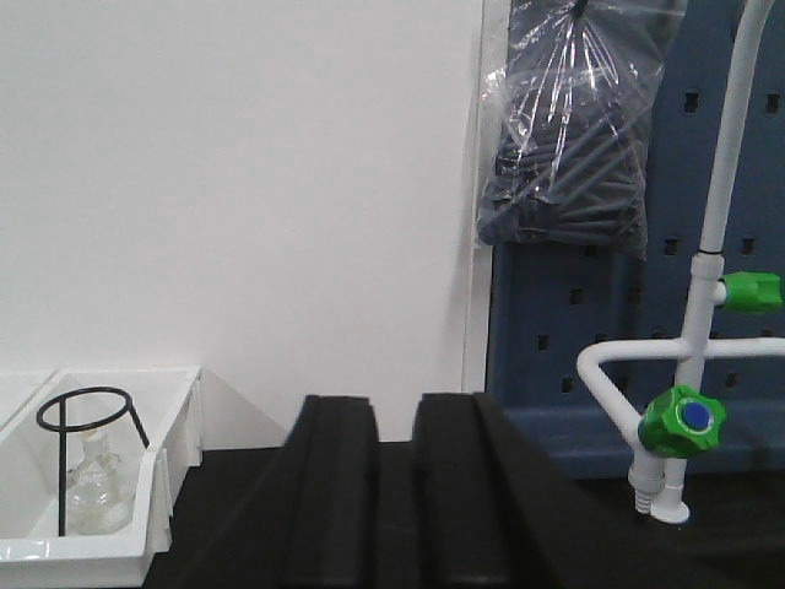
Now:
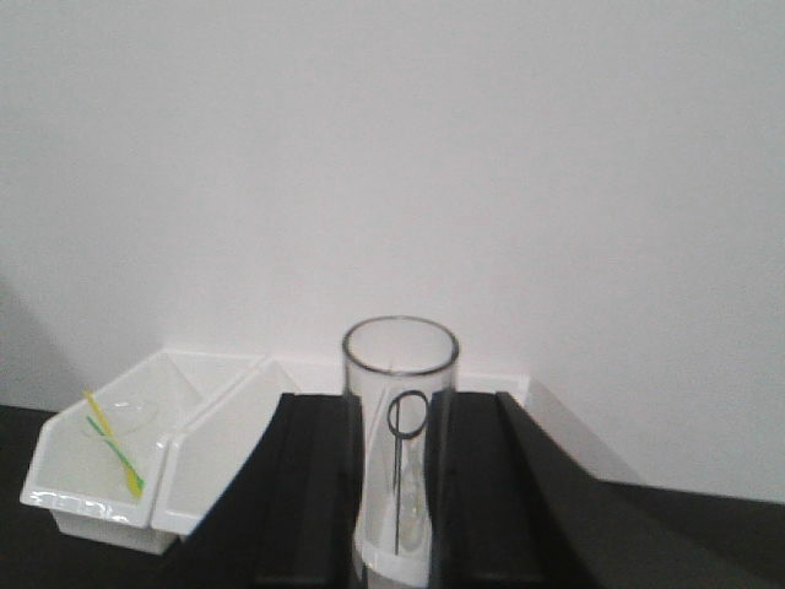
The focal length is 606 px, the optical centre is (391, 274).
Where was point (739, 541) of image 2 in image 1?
hidden
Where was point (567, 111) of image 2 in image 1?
[217, 129]
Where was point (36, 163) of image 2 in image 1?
out of view
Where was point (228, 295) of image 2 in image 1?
out of view
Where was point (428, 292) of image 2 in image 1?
[96, 294]
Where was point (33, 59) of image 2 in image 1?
out of view
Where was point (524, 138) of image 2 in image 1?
[181, 150]
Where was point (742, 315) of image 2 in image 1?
[364, 300]
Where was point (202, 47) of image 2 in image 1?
out of view
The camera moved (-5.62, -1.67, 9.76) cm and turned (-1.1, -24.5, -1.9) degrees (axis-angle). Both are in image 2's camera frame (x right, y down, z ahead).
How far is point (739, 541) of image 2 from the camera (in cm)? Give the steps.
In image 1: hidden, so can't triangulate
Estimated depth ≈ 54.5 cm
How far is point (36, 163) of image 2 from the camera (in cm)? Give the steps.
In image 1: out of view, so can't triangulate
Estimated depth ≈ 76.7 cm
